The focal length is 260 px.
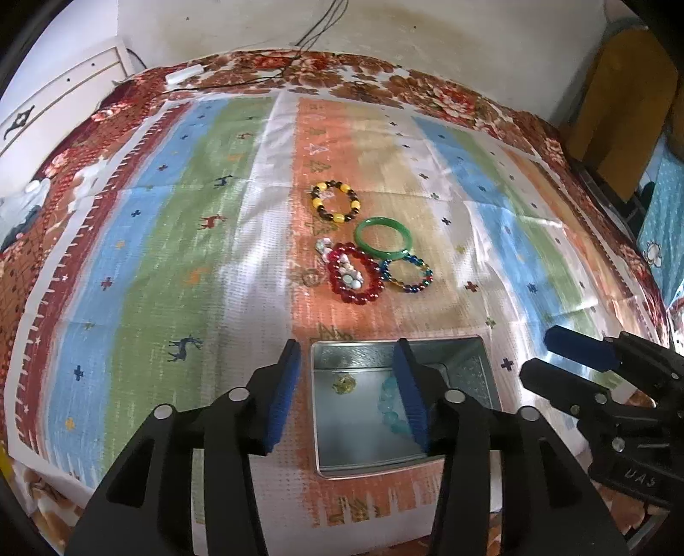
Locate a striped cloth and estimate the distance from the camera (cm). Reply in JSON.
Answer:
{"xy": [170, 265], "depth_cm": 24.8}

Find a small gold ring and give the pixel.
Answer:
(344, 383)

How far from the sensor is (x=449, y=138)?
59.7cm

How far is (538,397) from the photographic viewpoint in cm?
23.5

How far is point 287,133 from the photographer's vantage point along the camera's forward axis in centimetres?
44.7

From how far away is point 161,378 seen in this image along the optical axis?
182 mm

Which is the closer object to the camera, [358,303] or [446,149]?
[358,303]

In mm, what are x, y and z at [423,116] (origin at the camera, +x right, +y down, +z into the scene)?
(235, -509, 664)

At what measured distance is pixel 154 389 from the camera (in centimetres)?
17.5

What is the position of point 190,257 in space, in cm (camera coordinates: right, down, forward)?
(-17.7, -2.9, 25.9)

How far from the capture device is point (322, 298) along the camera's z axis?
0.270m

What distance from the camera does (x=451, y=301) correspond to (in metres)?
0.299

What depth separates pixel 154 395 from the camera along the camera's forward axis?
6.77 inches

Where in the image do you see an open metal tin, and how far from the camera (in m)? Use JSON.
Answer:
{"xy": [487, 377], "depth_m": 0.178}

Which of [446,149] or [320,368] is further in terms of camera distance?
[446,149]

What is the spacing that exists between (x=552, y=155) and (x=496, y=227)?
0.872 m

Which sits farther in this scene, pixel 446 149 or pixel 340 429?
pixel 446 149

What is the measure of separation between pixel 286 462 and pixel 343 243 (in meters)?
0.246

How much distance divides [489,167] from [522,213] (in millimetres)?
172

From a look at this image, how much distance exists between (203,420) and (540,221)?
66.1 cm
